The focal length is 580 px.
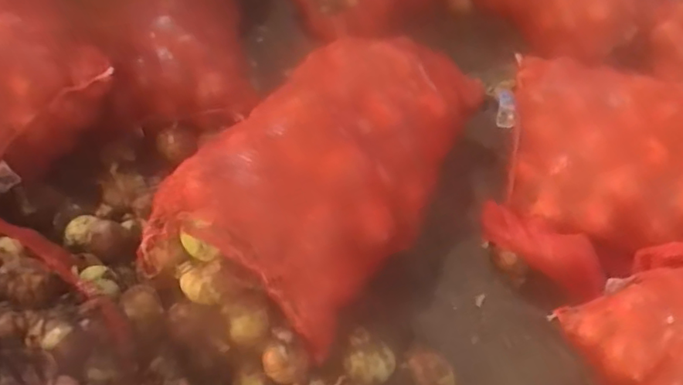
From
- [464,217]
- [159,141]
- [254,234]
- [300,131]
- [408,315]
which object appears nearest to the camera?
[254,234]

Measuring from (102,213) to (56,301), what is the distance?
27.5cm

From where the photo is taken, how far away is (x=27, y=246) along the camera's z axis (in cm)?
93.9

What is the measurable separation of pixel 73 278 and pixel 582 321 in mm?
813

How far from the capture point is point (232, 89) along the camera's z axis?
1.282 metres

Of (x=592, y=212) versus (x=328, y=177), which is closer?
(x=328, y=177)

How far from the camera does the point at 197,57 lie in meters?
1.286

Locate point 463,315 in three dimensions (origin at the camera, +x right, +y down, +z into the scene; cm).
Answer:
(23.2, 23.3, 110.8)

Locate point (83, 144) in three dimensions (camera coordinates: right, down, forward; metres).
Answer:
(-0.489, -0.090, 1.102)

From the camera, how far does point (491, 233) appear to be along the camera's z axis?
3.916 ft

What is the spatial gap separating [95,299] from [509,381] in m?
0.717

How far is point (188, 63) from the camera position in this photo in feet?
4.159

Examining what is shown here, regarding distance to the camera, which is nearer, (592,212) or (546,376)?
(546,376)

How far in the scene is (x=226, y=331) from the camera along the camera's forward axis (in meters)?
0.917

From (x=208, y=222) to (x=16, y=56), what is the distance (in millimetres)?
473

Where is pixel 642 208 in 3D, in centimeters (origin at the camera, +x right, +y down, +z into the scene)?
(58.0, 3.1, 112.0)

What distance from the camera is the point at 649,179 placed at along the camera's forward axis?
3.677 ft

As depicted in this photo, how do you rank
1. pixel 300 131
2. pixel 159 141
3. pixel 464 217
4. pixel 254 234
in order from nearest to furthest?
pixel 254 234
pixel 300 131
pixel 159 141
pixel 464 217

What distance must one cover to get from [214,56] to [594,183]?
86.0 centimetres

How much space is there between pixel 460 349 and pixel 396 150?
0.396 metres

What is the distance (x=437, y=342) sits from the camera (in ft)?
3.587

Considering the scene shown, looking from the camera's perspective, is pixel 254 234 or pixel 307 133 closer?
pixel 254 234

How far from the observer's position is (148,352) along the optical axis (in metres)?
0.885
